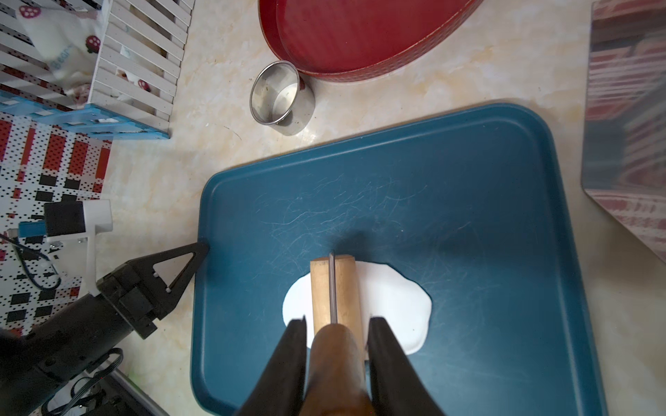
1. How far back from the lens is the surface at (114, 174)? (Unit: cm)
Roughly 48.4 centimetres.
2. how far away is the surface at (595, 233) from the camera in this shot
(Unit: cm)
Roughly 16.2 centimetres.
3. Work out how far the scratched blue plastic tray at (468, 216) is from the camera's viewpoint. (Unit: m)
Roughly 0.192 metres.
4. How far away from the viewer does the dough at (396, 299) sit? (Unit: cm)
Roughly 20.5 centimetres.
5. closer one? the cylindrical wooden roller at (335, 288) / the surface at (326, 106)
The cylindrical wooden roller at (335, 288).
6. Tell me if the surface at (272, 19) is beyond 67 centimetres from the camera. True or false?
False.
